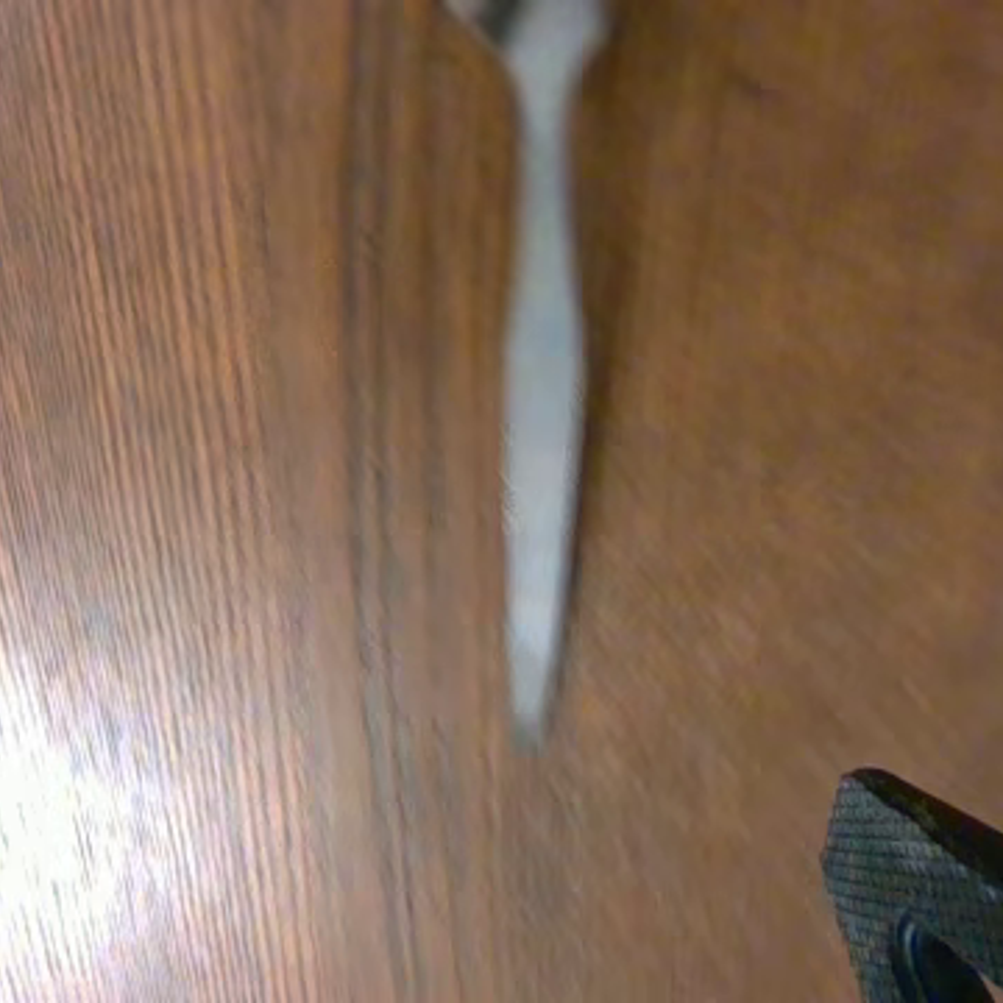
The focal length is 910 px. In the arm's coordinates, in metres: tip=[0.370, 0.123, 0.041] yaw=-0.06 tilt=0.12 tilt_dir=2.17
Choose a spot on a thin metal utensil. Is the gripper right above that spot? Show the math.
Thin metal utensil: at (555, 43)
Spot straight below the gripper: (426, 606)
Offset right in the image ≈ 0.014 m
Offset up in the image ≈ 0.079 m
Image right, in the arm's axes = (cos(yaw), sin(yaw)) = (cos(-0.06), sin(-0.06)) = (0.998, -0.060)
Image up, in the arm's axes = (-sin(yaw), cos(yaw)) = (0.060, 0.998)
Move = offset right * image right + offset up * image up = 0.014 * (0.998, -0.060) + 0.079 * (0.060, 0.998) = (0.019, 0.078) m
Goal = tip + move = (0.370, 0.123) + (0.019, 0.078) = (0.389, 0.201) m
Distance to move = sqrt(0.019^2 + 0.078^2) = 0.080 m
Lined up (within 0.02 m)? 0.080 >= 0.02, so no
